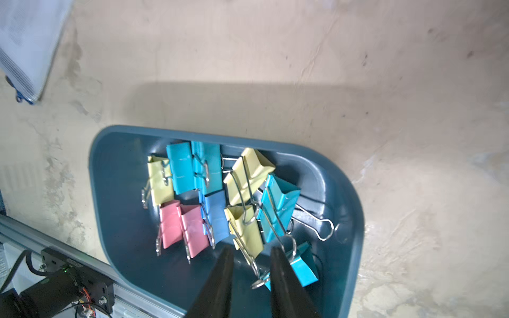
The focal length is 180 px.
(1) is the teal binder clip at 179,150 left or right of the yellow clip at 258,167 in this picture?
Solution: Left.
(2) Is a 0.07 meters forward movement of the gripper going to overshoot the teal binder clip at 179,150 with the fingertips? Answer yes or no.
Solution: No.
(3) is the blue binder clip at 213,202 left of your jaws? Answer yes or no.
Solution: Yes.
(4) Ignoring horizontal offset, is the teal binder clip at 179,150 down or up from the blue binder clip at 213,202 in the frame?
Solution: Up.
